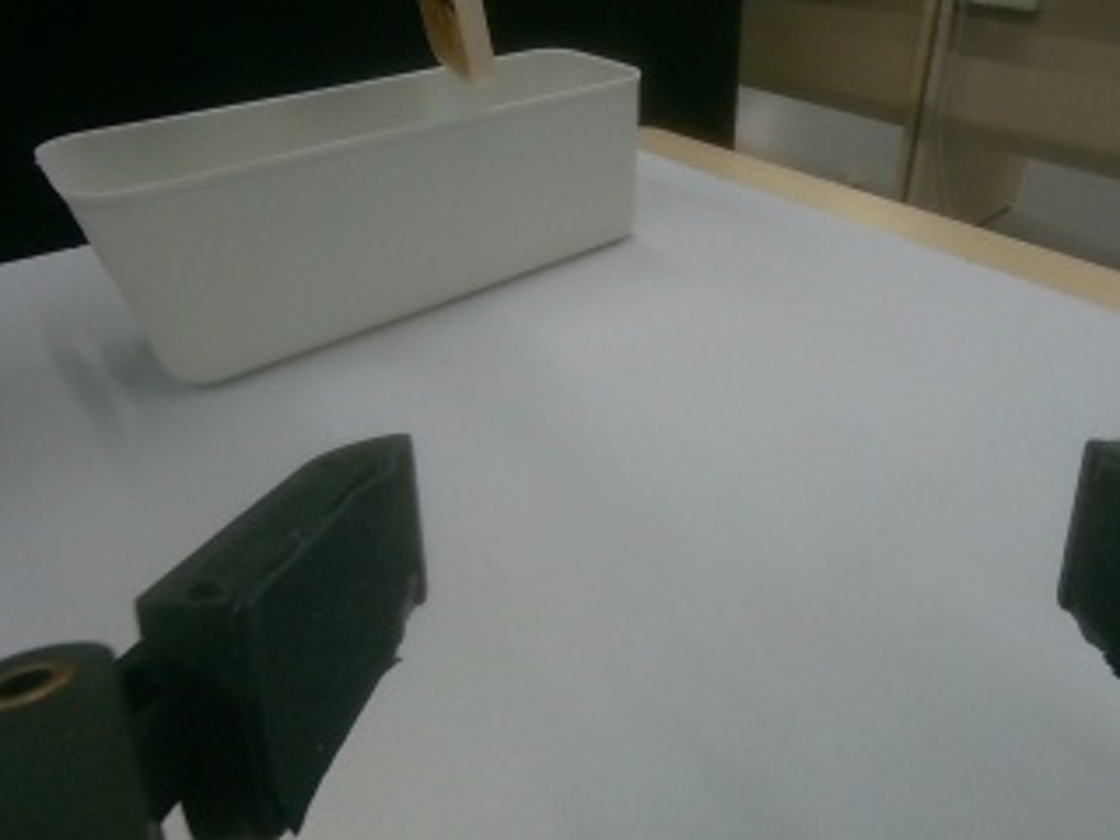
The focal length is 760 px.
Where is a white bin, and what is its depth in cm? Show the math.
Position in the image: (292, 218)
Edges: (106, 264), (633, 169)
Apparent size = √((633 - 106)² + (264 - 169)²) = 535 px
Real size ≈ 25.5 cm
Depth = focal length × real size / apparent size = 760 × 25.5 / 535 = 36.2 cm
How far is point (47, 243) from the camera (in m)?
0.614
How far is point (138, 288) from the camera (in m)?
0.311
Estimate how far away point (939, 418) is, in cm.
32.1
